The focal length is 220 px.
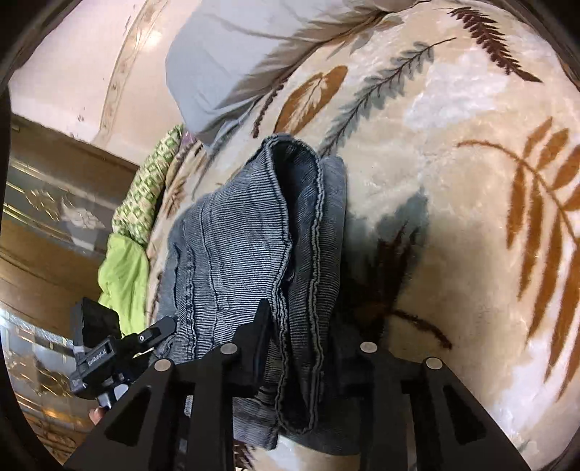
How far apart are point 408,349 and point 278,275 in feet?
0.258

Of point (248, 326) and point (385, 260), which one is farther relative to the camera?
point (385, 260)

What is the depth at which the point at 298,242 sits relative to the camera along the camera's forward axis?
0.390 ft

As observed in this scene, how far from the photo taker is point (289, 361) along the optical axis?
9.7 cm

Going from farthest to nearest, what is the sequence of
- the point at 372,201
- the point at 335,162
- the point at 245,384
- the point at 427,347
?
the point at 335,162, the point at 372,201, the point at 427,347, the point at 245,384

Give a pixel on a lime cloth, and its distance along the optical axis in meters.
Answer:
(123, 275), 0.542 meters

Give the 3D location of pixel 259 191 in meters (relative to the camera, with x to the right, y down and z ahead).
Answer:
(-0.019, -0.031, 0.122)

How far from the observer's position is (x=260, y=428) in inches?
3.81

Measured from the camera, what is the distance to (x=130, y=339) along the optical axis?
16.3 cm

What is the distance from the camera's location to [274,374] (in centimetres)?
9.9

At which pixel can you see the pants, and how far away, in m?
(247, 254), 0.135 m

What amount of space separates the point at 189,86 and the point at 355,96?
0.442m

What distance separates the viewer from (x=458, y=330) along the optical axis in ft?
0.253

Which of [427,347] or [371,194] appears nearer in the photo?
[427,347]

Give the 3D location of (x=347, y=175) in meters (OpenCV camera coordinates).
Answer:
(0.042, -0.057, 0.168)

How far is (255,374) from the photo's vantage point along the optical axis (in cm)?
6.9

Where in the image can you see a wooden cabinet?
[44,203]

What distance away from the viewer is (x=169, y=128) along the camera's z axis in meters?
0.905

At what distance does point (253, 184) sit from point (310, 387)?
111 mm

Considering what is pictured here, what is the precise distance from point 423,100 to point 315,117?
136mm
